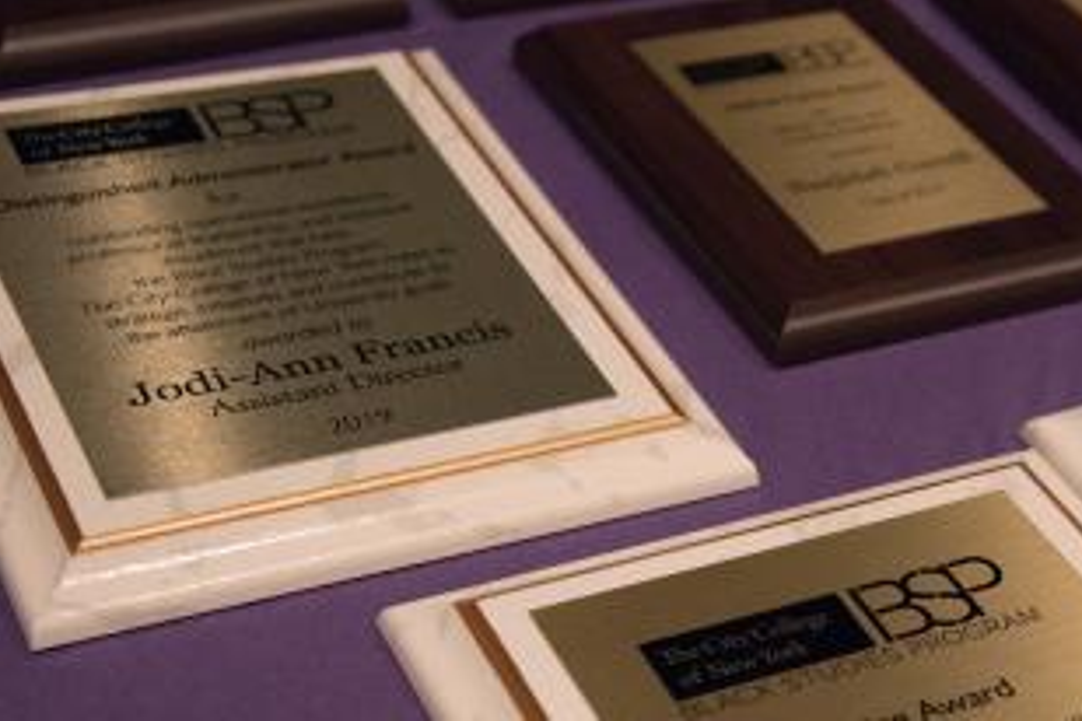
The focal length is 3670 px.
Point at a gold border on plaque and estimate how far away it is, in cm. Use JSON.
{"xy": [271, 502], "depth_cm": 92.4}
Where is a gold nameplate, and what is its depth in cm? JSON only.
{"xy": [250, 281], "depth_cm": 99.3}
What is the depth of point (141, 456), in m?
0.93
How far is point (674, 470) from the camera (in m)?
0.97
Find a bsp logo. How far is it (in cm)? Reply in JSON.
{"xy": [926, 596], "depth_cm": 92.6}
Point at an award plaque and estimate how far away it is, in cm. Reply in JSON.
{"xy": [835, 166], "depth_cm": 108.7}
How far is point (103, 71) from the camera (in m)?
1.10
